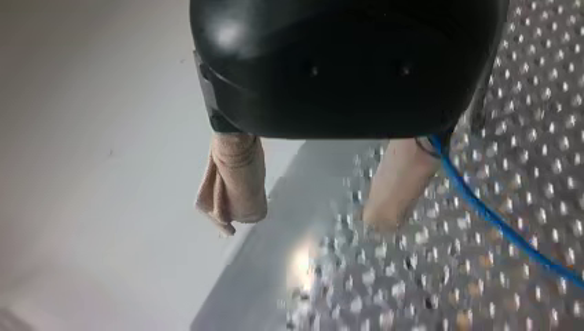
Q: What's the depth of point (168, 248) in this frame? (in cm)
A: It's roughly 34.0 cm from the lens.
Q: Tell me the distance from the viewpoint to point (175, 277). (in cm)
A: I'd say 32.1 cm.
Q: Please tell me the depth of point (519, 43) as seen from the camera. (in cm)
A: 33.5 cm from the camera.
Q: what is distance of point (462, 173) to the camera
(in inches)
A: It's 11.5 in away.
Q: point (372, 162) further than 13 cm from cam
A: yes
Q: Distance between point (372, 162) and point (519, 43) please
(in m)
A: 0.157 m or so.
